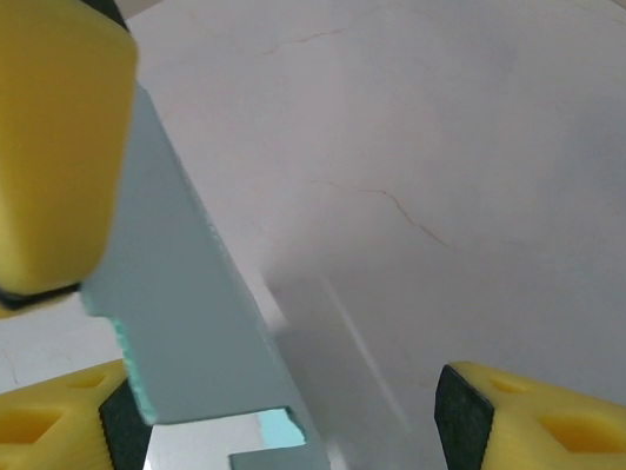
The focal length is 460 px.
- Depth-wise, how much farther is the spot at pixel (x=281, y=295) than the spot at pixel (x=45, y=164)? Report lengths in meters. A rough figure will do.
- 0.32 meters
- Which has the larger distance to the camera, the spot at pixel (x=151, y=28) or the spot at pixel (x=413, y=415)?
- The spot at pixel (x=151, y=28)
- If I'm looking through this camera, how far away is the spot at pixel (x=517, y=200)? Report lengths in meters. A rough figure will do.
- 0.38 meters
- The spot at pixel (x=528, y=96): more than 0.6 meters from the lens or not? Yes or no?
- No
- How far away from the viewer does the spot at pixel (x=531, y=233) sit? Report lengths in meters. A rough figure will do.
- 0.36 meters
